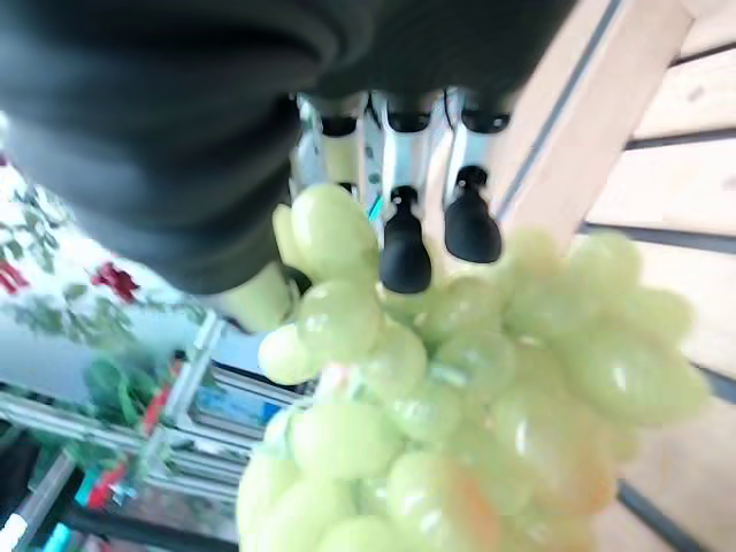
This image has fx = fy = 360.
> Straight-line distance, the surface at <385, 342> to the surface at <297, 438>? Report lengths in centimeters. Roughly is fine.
About 4 centimeters, straight-line.
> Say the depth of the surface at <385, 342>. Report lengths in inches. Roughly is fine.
Somewhere near 4 inches.
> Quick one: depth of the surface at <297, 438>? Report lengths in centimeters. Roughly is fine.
Approximately 10 centimeters.
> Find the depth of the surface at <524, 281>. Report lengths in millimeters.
About 111 millimeters from the camera.
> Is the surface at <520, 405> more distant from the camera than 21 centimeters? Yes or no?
No.
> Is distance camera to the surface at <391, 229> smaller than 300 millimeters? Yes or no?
Yes.
